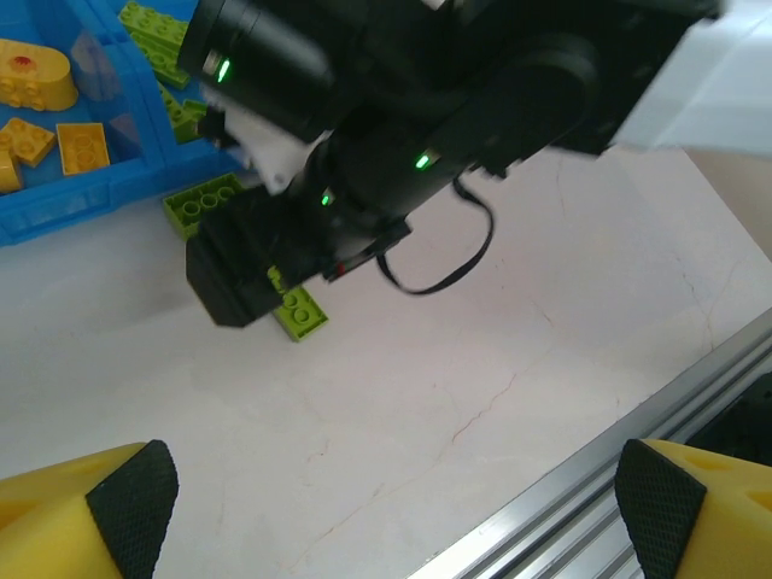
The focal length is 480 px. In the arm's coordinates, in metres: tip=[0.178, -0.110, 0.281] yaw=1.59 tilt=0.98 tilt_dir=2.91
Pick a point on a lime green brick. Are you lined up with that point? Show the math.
Lime green brick: pixel (186, 205)
Going straight down, the gripper lands at: (257, 518)
Gap right in the picture ≈ -0.085 m
Gap up in the picture ≈ 0.223 m
Picture right, in the arm's axes = (cos(yaw), sin(yaw)) = (cos(1.59), sin(1.59)) = (-0.019, 1.000)
Picture up, in the arm's axes = (-sin(yaw), cos(yaw)) = (-1.000, -0.019)
Move = gap right × picture right + gap up × picture up = -0.085 × (-0.019, 1.000) + 0.223 × (-1.000, -0.019) = (-0.221, -0.089) m
New position = tip + move = (0.178, -0.110) + (-0.221, -0.089) = (-0.043, -0.199) m
Length of the move = √((-0.221)² + (-0.089)²) = 0.238 m
Lined up (within 0.02 m)? 0.238 ≥ 0.02, so no
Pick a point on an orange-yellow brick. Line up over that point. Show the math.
Orange-yellow brick: pixel (85, 153)
Going straight down, the gripper lands at: (257, 518)
Gap right in the picture ≈ -0.164 m
Gap up in the picture ≈ 0.252 m
Picture right, in the arm's axes = (cos(yaw), sin(yaw)) = (cos(1.59), sin(1.59)) = (-0.019, 1.000)
Picture up, in the arm's axes = (-sin(yaw), cos(yaw)) = (-1.000, -0.019)
Move = gap right × picture right + gap up × picture up = -0.164 × (-0.019, 1.000) + 0.252 × (-1.000, -0.019) = (-0.249, -0.169) m
New position = tip + move = (0.178, -0.110) + (-0.249, -0.169) = (-0.071, -0.279) m
Length of the move = √((-0.249)² + (-0.169)²) = 0.301 m
Lined up to begin with (within 0.02 m)? 0.301 ≥ 0.02, so no
